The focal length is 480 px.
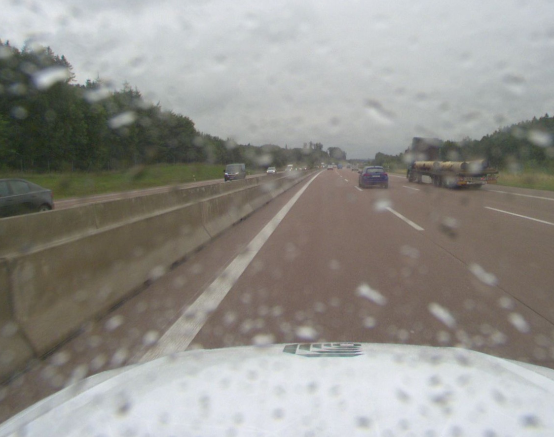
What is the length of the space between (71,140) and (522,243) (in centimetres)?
6505

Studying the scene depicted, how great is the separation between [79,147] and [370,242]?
66.1 m

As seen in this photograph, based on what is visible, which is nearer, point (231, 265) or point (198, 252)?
point (231, 265)

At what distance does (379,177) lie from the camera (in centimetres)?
2923

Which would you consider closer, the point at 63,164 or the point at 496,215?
the point at 496,215

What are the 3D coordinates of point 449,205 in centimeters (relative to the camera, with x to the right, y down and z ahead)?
(652, -48, 1747)

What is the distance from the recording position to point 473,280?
615 centimetres

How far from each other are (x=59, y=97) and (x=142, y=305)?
64056 mm

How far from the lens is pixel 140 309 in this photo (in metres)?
5.50

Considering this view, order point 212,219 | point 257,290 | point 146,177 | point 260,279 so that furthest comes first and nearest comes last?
point 146,177, point 212,219, point 260,279, point 257,290

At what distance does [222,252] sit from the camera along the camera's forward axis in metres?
8.72

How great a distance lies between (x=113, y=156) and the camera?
3153 inches

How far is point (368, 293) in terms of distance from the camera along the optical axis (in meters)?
5.84

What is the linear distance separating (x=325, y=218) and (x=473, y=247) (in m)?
5.67

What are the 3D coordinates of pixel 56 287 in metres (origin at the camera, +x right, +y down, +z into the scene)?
(-1.99, 0.61, 4.71)

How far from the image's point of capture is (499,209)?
51.4 ft

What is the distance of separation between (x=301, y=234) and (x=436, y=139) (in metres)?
31.5

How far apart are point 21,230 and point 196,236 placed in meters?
2.82

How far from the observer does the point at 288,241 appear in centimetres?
983

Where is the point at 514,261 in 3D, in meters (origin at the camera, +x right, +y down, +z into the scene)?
(3.79, 0.67, 7.37)

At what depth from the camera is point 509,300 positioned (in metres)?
5.25

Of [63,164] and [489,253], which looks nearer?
[489,253]

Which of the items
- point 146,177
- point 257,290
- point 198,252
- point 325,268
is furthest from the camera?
point 146,177
